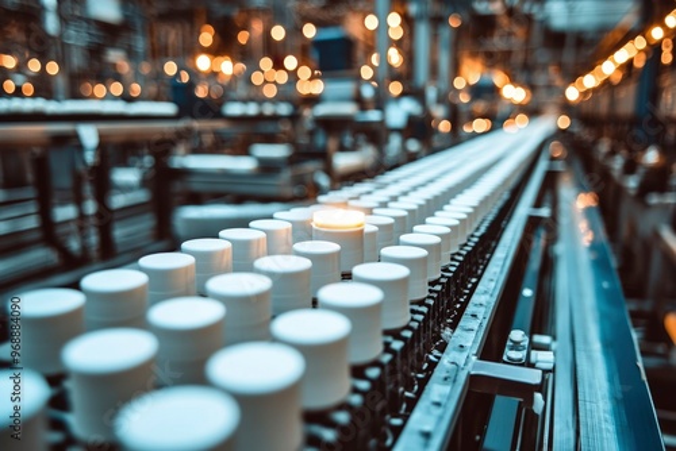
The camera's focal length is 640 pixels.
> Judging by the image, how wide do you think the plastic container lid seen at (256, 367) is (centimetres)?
roughly 5.1cm
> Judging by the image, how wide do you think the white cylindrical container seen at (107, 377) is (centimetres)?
roughly 5.0cm
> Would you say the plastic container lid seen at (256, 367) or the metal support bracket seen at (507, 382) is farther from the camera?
the metal support bracket
